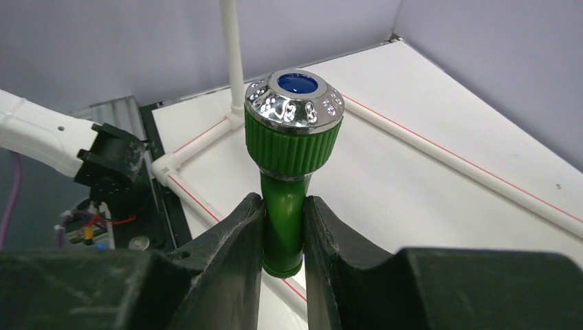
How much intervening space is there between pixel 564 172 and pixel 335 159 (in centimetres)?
43.4

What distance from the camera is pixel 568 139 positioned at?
1.879ft

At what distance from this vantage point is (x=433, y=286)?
0.03 meters

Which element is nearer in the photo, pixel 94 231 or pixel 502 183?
pixel 94 231

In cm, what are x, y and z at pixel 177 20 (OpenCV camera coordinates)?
(-22.3, -28.7, 59.0)

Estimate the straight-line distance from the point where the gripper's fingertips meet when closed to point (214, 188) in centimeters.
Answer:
39.4

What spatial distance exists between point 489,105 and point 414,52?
24.1 cm

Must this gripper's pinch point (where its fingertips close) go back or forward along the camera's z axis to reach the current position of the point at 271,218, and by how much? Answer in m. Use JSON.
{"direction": "back", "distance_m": 0.019}

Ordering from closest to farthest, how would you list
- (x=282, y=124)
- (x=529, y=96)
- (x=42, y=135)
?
(x=282, y=124), (x=42, y=135), (x=529, y=96)

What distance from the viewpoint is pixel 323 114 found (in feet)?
0.35

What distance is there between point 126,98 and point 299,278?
54.1 centimetres

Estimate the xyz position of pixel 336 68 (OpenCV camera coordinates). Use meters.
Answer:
(0.119, -0.240, 0.746)

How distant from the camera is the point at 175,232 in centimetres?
47.4

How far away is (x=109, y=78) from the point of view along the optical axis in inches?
24.15

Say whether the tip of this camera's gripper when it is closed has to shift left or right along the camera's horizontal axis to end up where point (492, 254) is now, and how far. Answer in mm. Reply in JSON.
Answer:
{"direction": "right", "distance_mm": 26}

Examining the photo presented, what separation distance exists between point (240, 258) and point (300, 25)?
745 millimetres

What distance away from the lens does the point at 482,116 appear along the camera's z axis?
64.7 cm

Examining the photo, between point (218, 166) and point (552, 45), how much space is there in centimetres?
65.9

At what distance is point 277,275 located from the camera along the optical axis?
0.457 ft

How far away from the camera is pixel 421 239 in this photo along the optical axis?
46.8cm

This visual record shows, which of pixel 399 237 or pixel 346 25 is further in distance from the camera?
pixel 346 25

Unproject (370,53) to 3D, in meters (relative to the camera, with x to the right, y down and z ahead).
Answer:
(0.217, -0.293, 0.791)

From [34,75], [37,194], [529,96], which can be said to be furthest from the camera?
[529,96]

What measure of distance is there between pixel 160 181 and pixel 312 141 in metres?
0.46

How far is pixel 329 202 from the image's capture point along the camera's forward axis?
0.51m

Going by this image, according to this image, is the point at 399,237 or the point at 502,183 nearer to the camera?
the point at 399,237

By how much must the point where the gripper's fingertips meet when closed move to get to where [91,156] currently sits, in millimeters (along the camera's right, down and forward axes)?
(-242, -27, 213)
